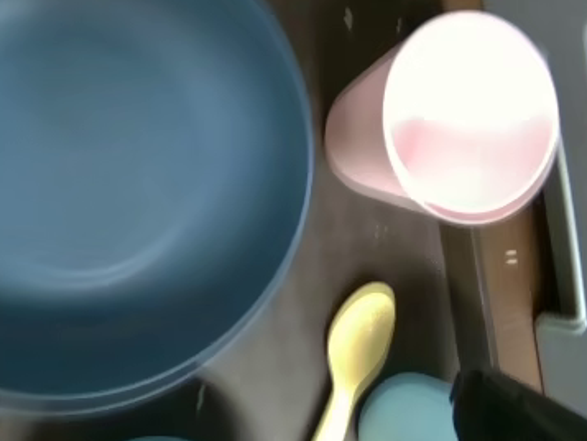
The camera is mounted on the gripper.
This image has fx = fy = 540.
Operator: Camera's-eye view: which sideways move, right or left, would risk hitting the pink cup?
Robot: right
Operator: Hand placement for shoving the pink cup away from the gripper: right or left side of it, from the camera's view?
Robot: left
